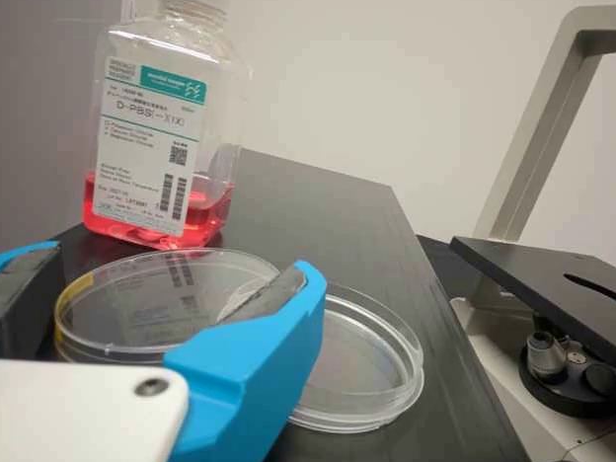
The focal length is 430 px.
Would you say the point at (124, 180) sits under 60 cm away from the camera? yep
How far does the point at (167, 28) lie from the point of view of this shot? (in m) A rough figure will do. Approximately 0.26 m.
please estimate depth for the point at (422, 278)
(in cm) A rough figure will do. Roughly 36 cm.
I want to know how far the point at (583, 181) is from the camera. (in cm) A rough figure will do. Roughly 100 cm from the viewpoint.
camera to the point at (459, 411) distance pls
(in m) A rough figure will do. The camera is 0.21 m from the point at (459, 411).
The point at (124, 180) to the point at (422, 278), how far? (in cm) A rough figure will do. Around 24 cm.
